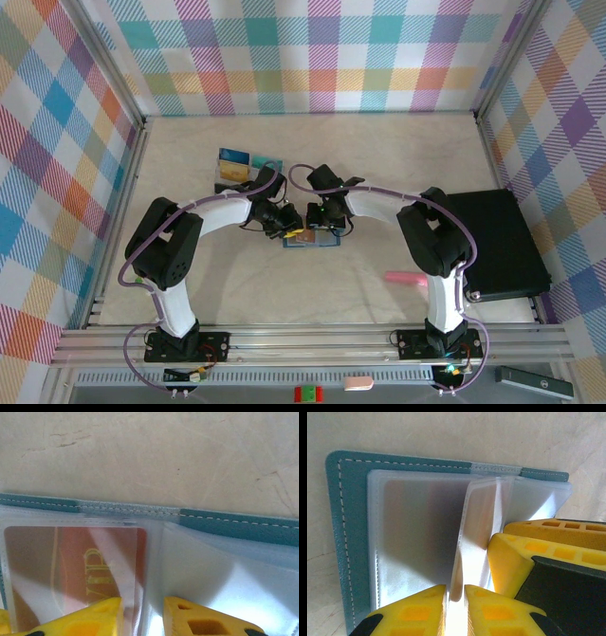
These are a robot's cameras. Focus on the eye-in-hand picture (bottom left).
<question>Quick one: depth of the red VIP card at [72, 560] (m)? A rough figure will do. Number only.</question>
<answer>0.09</answer>
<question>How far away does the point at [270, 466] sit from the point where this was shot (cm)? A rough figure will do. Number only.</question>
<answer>7</answer>
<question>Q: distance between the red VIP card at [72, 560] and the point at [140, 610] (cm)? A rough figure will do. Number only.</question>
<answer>4</answer>
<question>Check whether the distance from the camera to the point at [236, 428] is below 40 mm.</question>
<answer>nope</answer>
